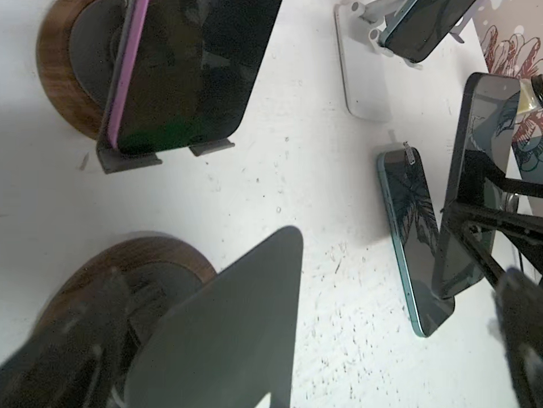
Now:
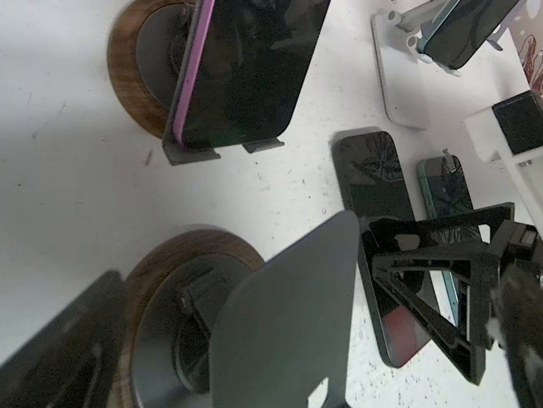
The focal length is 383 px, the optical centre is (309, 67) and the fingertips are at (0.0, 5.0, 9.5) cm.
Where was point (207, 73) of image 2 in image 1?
[145, 73]
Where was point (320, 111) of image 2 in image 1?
[277, 107]
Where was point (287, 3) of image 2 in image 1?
out of view
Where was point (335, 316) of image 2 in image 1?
[280, 330]
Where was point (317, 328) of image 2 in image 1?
[263, 343]
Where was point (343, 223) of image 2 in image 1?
[288, 239]
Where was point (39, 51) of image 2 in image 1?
out of view
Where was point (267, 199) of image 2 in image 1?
[217, 200]
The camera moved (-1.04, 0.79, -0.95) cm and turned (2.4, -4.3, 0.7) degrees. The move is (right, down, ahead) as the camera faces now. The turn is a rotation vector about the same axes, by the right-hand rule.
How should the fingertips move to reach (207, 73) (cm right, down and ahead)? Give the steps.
Same point in image 1: (145, 73)
Lens distortion: small
Corrected for the turn = (145, 73) rotated by (-2.4, 4.3, -0.7) degrees = (178, 90)
Disparity in x = 178 - 207 = -29 px
Pixels from centre = 178 - 309 = -131 px
Depth = (focal length × move right - pixels from centre × move ahead) / disparity = (383 × (-1.04) - (-131) × (-0.95)) / (-29) = (-398.32 - 124.45) / (-29) = -522.77 / (-29) = 18.0 cm
Right of the camera = (x - centre x) × depth / focal length = (207 - 309) × 18.0 / 383 = -4.8 cm
Down from the camera = (y - centre y) × depth / focal length = (73 - 67) × 18.0 / 383 = 0.3 cm
From the fingertips = (right, down, depth) - fingertips = (-4.8, 0.3, 18.0) - (0.0, 5.0, 9.5) = (-4.8, -4.7, 8.5) cm
Between the fingers? no
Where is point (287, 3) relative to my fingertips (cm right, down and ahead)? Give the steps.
Same point in image 1: out of view, so can't triangulate
Estimated depth ≈ 18.6 cm
Right of the camera ≈ -1.1 cm
Down from the camera ≈ -2.9 cm
From the fingertips = (right, down, depth) - fingertips = (-1.1, -2.9, 18.6) - (0.0, 5.0, 9.5) = (-1.1, -7.9, 9.1) cm
Between the fingers? no
